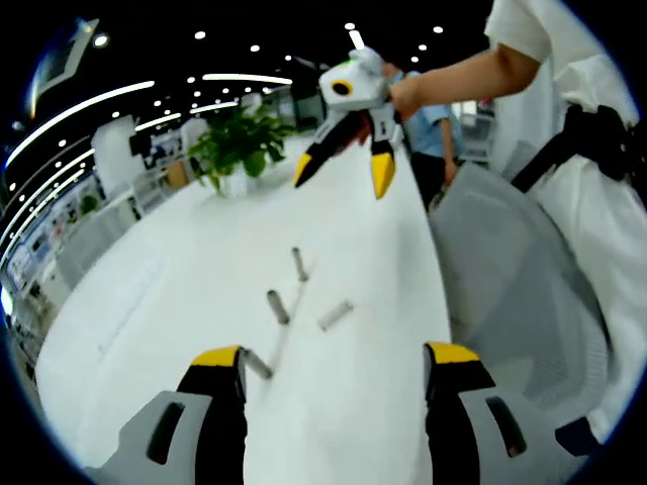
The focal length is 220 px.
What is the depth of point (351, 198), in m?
0.545
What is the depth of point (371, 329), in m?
0.244
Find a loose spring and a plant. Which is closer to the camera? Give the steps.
Loose spring: at (336, 314), depth ≈ 26.9 cm
Plant: at (238, 147), depth ≈ 55.6 cm
Compare the depths: 26.9 < 55.6
Closer to the camera: loose spring
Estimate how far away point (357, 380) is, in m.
0.194
